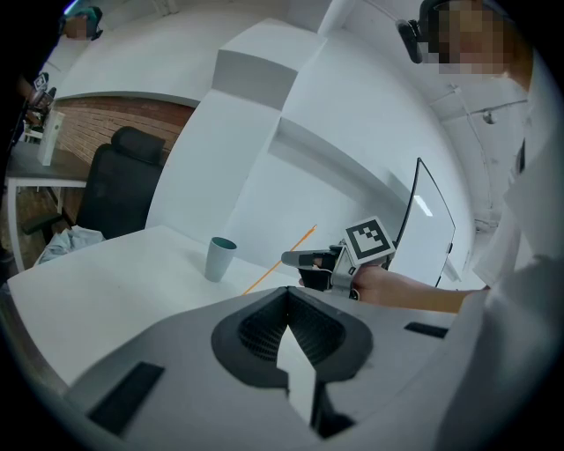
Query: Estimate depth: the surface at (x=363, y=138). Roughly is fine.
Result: The surface at (x=363, y=138) sits 0.65 m from the camera.
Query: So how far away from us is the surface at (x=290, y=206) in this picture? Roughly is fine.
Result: In camera coordinates, the surface at (x=290, y=206) has a depth of 0.79 m.
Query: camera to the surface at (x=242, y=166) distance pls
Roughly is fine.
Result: The camera sees the surface at (x=242, y=166) at a depth of 0.54 m.
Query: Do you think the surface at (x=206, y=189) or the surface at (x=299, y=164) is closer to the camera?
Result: Checking the surface at (x=206, y=189) against the surface at (x=299, y=164), the one with less depth is the surface at (x=206, y=189).
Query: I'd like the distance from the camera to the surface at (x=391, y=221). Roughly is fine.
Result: The surface at (x=391, y=221) sits 0.94 m from the camera.
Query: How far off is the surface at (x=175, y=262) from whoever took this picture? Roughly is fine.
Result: In this image, the depth of the surface at (x=175, y=262) is roughly 0.34 m.
